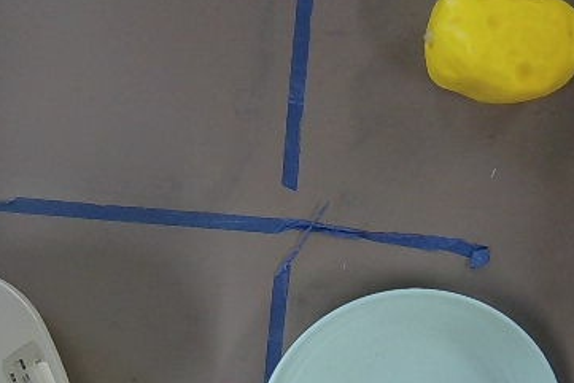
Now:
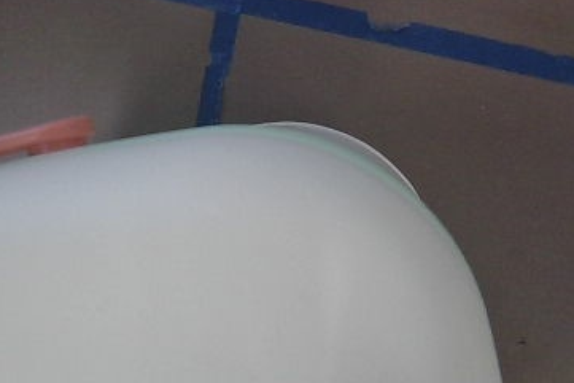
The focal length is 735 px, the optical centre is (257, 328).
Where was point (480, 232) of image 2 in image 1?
[89, 315]
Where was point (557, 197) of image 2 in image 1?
[128, 287]
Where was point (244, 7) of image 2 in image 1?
out of view
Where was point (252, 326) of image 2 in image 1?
out of view
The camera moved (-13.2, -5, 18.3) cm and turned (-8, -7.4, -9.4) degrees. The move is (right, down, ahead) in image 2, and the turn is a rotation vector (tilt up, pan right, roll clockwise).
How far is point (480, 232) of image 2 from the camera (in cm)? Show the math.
Same point in image 1: (89, 315)
Lens distortion: small
Without the rotation = (89, 315) rotated by (8, 7.4, 9.4) degrees = (197, 194)
Parallax in x = 197 − 480 = -283 px
Pixels from centre = 197 − 257 = -60 px
Depth = (focal length × move right − pixels from centre × move ahead) ÷ parallax = (735 × (-13.2) − (-60) × 18.3) ÷ (-283) = (-9702 − (-1098)) ÷ (-283) = -8604 ÷ (-283) = 30.4 cm
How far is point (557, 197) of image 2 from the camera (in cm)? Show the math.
Same point in image 1: (128, 287)
Lens distortion: small
Without the rotation = (128, 287) rotated by (8, 7.4, 9.4) degrees = (239, 171)
Parallax in x = 239 − 557 = -318 px
Pixels from centre = 239 − 257 = -18 px
Depth = (focal length × move right − pixels from centre × move ahead) ÷ parallax = (735 × (-13.2) − (-18) × 18.3) ÷ (-318) = (-9702 − (-329.4)) ÷ (-318) = -9372.6 ÷ (-318) = 29.5 cm
